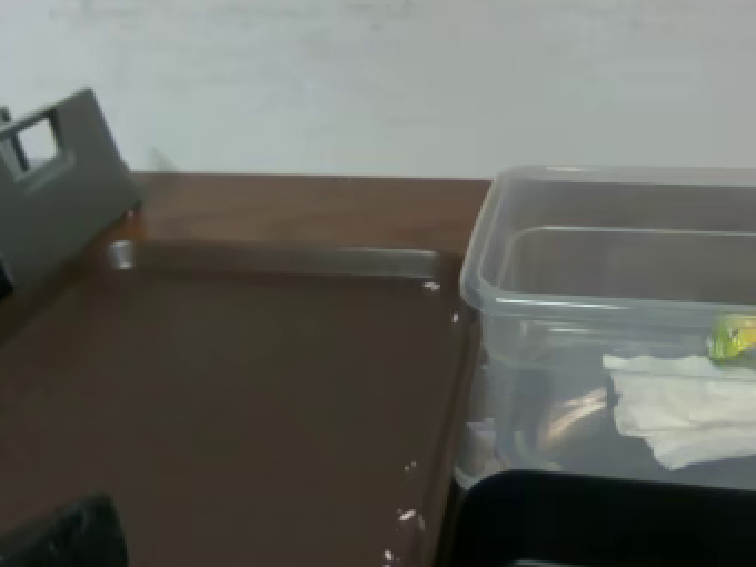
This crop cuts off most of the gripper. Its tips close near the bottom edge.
Aligning the TCP with the white napkin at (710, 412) requires a shift to the right.
The along-axis distance from the fingertips to the white napkin works out to 8.0 inches.
